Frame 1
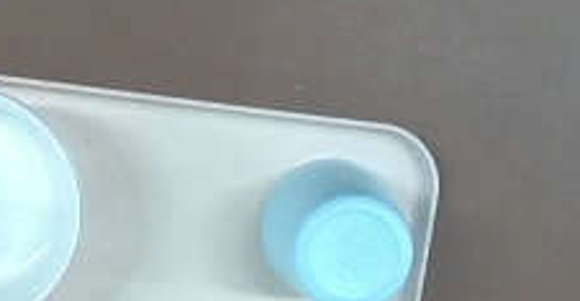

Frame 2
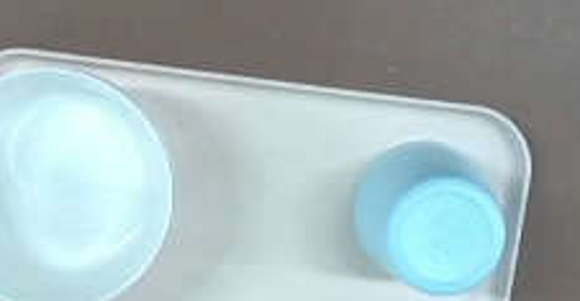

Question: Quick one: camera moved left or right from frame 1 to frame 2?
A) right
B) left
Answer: B

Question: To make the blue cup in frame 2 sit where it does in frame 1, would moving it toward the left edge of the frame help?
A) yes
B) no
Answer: A

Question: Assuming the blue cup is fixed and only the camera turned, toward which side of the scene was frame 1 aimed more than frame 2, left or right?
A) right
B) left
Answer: A

